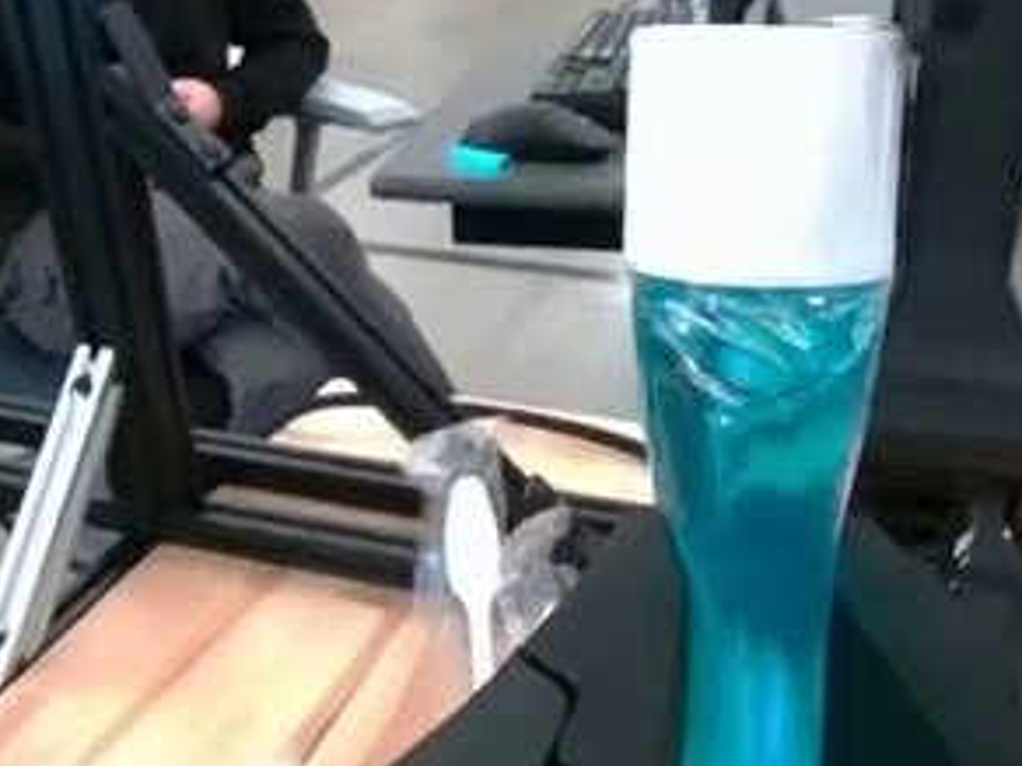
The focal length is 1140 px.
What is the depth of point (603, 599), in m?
0.084
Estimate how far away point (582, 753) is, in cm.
6.2
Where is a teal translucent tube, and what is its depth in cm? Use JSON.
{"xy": [750, 606], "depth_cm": 9.0}
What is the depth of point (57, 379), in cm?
129.7
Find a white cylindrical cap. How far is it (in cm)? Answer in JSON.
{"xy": [764, 152], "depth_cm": 8.5}
